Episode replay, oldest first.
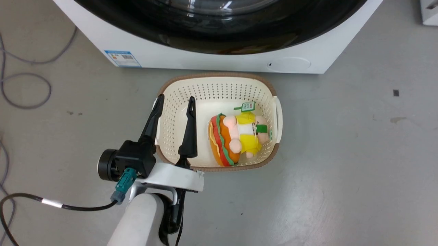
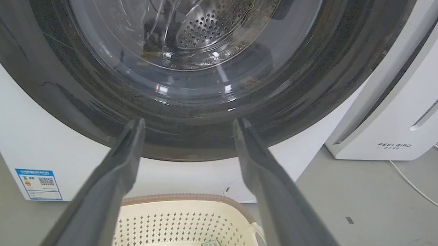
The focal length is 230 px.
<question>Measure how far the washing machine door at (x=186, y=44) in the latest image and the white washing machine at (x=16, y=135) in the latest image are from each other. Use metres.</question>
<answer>Straight line: 0.318 m.</answer>
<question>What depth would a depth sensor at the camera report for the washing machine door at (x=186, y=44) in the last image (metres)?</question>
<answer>About 0.330 m from the camera.</answer>
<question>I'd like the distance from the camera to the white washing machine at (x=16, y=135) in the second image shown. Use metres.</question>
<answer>0.330 m or so.</answer>
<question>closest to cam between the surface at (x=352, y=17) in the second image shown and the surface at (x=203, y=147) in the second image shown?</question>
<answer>Closer: the surface at (x=352, y=17) in the second image shown</answer>
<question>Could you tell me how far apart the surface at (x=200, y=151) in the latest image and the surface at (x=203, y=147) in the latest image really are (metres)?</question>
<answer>They're about 0.009 m apart.</answer>
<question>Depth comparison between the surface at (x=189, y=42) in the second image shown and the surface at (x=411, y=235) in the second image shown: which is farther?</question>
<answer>My answer is the surface at (x=411, y=235) in the second image shown.</answer>
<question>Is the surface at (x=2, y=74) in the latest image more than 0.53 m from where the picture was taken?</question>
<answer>no</answer>
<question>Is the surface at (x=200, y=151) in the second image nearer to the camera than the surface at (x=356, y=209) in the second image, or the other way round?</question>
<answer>The surface at (x=200, y=151) in the second image, by the look of it.</answer>
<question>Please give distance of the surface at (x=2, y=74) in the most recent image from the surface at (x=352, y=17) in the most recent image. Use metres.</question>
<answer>It's about 0.453 m.</answer>
